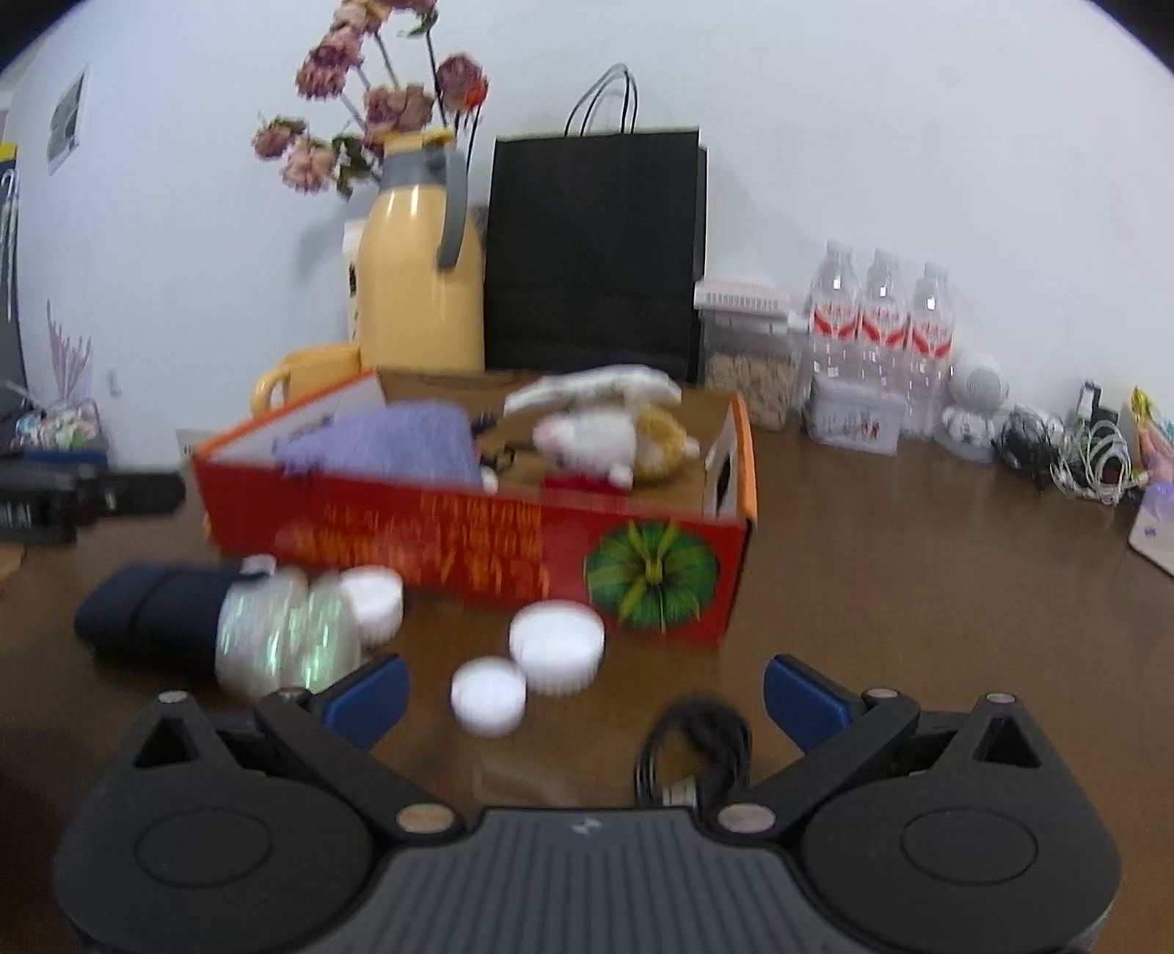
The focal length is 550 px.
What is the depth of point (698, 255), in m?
0.545
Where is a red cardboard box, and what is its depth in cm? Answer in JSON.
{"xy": [654, 558], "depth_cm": 23.0}
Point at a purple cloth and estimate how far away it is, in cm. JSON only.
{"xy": [405, 442], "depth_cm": 31.8}
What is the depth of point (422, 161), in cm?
44.3
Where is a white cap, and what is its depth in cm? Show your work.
Location: (556, 641)
Edge pixels: (510, 648), (603, 648)
Apparent size = 603 - 510 = 93 px
Physical size: about 3.9 cm
Depth = focal length * physical size / apparent size = 550 * 3.9 / 93 = 23.1 cm
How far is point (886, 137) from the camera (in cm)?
46.7
